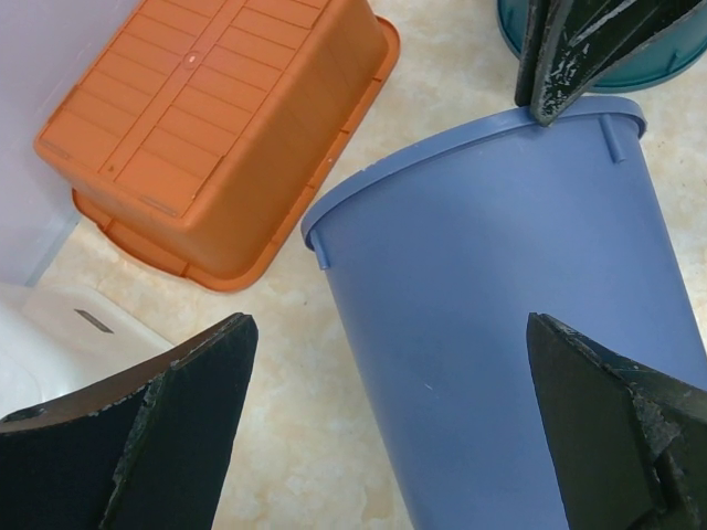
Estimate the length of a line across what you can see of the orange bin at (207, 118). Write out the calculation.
Real size ≈ 26.4 cm
Edge pixels: (113, 39), (324, 177)
Size in pixels = √((324 - 113)² + (177 - 39)²) = 252 px
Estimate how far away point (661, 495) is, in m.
0.076
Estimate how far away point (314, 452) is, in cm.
45.0
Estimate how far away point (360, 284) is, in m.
0.272
